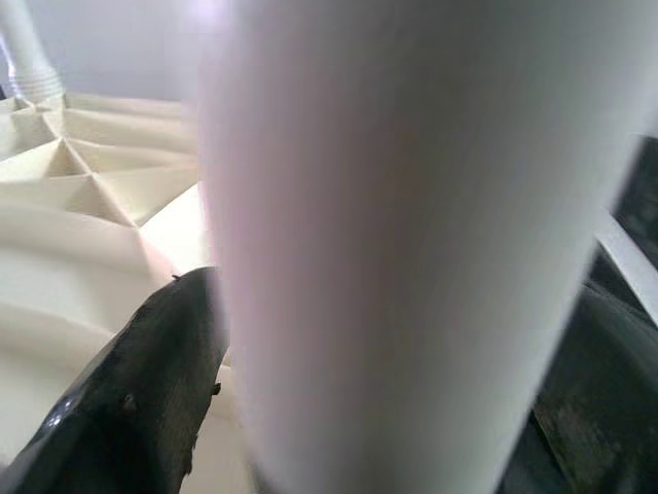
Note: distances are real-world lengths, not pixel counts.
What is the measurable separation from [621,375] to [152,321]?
7.3cm

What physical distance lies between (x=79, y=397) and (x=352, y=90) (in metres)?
0.053

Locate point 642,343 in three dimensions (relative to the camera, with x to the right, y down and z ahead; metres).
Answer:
(0.046, 0.015, 0.061)

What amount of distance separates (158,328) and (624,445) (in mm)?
73

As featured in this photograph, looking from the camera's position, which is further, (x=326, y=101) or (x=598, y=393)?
(x=598, y=393)

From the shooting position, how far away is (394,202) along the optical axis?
0.144ft

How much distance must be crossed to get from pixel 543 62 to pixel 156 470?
75 millimetres

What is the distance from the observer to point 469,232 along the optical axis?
46 millimetres

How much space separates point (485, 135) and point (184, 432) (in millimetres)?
63

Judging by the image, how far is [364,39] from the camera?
0.127 feet

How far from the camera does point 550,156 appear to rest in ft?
0.197

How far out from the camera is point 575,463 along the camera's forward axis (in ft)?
0.220

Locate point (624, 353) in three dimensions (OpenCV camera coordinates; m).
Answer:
(0.044, 0.017, 0.061)

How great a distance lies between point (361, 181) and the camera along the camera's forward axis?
4.4cm

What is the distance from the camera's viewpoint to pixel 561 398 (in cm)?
6.9

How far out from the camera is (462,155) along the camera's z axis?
43 mm

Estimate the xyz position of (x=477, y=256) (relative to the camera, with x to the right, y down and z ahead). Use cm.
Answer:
(1.7, 0.2, 4.8)

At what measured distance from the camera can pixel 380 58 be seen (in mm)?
39

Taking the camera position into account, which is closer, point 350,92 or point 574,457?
point 350,92

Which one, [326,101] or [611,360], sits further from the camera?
[611,360]
